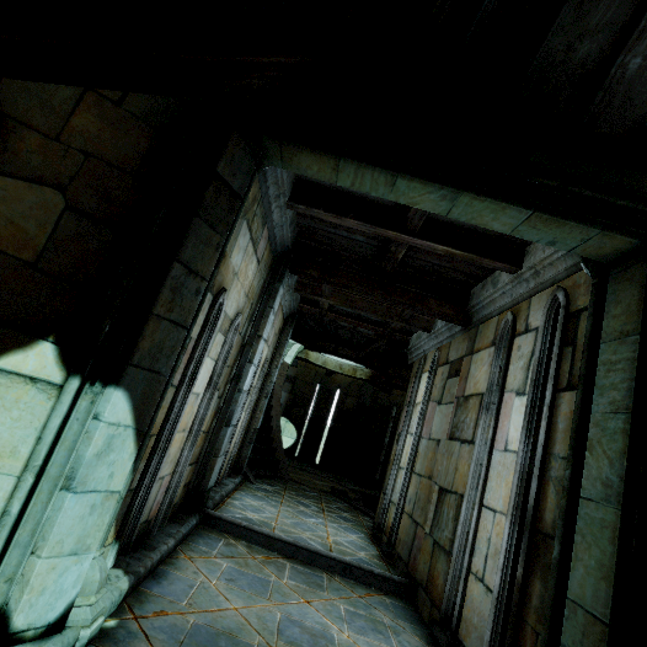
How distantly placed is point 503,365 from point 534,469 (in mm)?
1425

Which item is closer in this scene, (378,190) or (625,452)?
(625,452)

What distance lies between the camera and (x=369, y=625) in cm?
414

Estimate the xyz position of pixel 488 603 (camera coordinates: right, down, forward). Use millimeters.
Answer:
(1465, 2487, 3644)

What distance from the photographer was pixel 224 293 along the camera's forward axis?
385cm

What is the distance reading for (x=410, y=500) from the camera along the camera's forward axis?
6.63m

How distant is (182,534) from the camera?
14.6 ft

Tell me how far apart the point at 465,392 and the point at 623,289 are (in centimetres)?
297

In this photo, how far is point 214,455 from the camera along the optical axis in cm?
545

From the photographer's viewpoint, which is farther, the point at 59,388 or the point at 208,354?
the point at 208,354

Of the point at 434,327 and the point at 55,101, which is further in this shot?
the point at 434,327

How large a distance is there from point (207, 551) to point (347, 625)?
1.70 meters

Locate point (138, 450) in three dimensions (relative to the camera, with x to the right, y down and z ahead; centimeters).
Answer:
(-131, 89, 274)

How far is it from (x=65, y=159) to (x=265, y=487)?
8.32 metres

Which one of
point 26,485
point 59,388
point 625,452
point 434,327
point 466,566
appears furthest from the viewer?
point 434,327

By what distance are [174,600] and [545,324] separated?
4.26m

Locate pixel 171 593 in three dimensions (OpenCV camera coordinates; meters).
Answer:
(-1.32, 2.32, 3.40)

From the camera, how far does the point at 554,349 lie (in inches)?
148

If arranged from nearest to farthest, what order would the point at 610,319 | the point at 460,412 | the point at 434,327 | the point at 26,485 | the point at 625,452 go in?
the point at 26,485
the point at 625,452
the point at 610,319
the point at 460,412
the point at 434,327

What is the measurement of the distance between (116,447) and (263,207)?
9.81ft

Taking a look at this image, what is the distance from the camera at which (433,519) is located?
543 centimetres

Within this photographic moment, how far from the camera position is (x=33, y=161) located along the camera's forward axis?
7.59ft

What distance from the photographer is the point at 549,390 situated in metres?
3.64
